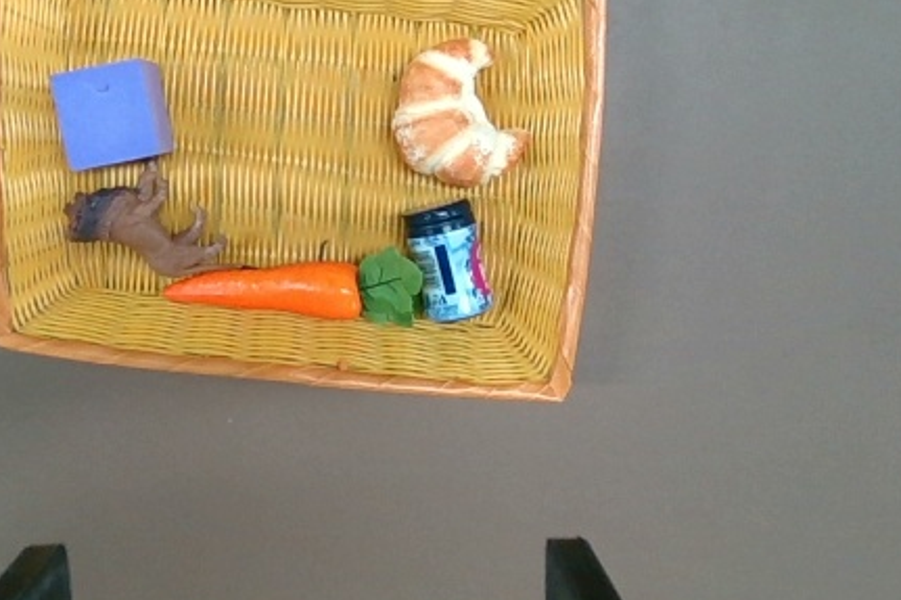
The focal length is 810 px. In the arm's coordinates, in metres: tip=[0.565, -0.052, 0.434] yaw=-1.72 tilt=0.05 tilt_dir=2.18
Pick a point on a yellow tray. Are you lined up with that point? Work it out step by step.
Yellow tray: pixel (586, 172)
Going straight down, the gripper lands at: (363, 257)
Offset right in the picture ≈ 0.146 m
Offset up in the picture ≈ 0.059 m
Picture right, in the arm's axes = (cos(yaw), sin(yaw)) = (cos(-1.72), sin(-1.72)) = (-0.149, -0.989)
Picture up, in the arm's axes = (-sin(yaw), cos(yaw)) = (0.989, -0.149)
Move = offset right * picture right + offset up * picture up = 0.146 * (-0.149, -0.989) + 0.059 * (0.989, -0.149) = (0.037, -0.153) m
New position = tip + move = (0.565, -0.052) + (0.037, -0.153) = (0.602, -0.205) m
Distance to move = sqrt(0.037^2 + (-0.153)^2) = 0.157 m
Lined up (within 0.02 m)? 0.157 >= 0.02, so no
